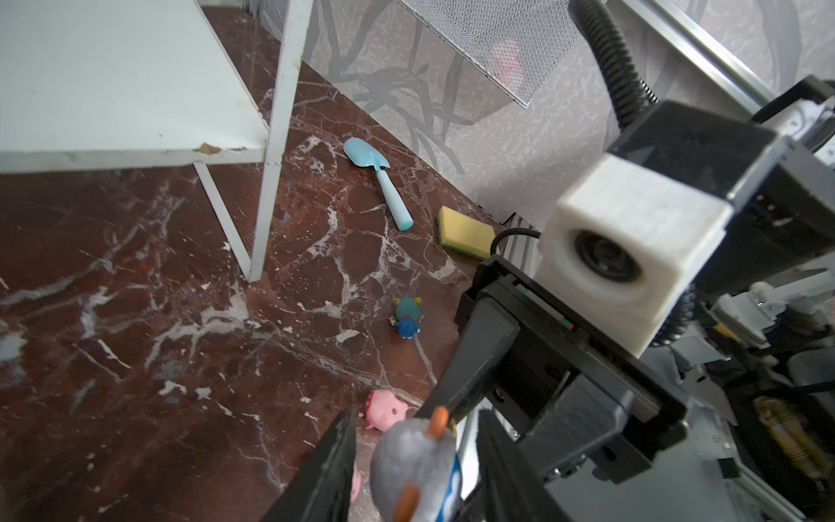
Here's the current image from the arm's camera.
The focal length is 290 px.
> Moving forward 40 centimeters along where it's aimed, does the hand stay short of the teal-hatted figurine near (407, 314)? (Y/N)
N.
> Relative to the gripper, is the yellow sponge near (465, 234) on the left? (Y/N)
N.
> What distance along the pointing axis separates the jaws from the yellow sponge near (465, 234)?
About 40.8 centimeters along the axis.
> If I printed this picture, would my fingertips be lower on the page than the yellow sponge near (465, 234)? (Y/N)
Y.
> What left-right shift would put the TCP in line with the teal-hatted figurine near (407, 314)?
0.7 centimeters to the left.
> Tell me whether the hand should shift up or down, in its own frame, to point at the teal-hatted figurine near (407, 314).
It's down.
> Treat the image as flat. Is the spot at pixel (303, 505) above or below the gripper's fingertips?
The spot at pixel (303, 505) appears below the gripper's fingertips in the image.
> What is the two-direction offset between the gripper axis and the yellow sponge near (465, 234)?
You'd move 9.1 centimeters to the right and 10.3 centimeters down.
